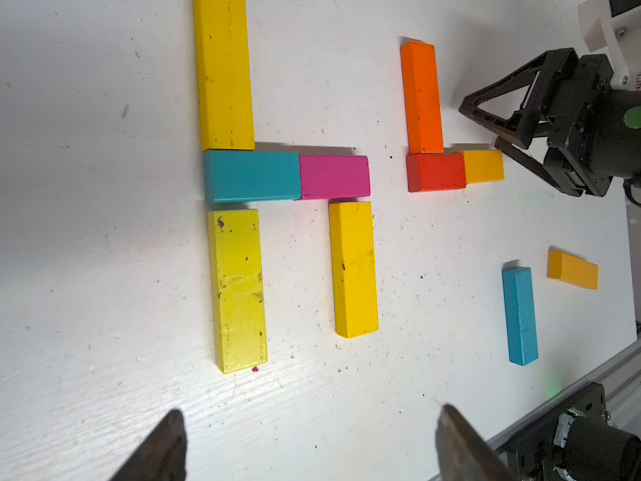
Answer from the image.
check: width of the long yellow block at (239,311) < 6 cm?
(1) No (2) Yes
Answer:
(2)
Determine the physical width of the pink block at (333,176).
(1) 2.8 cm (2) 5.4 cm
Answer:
(1)
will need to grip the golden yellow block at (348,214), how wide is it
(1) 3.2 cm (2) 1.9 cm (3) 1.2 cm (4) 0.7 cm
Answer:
(1)
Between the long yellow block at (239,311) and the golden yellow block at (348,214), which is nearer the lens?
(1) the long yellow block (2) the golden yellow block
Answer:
(1)
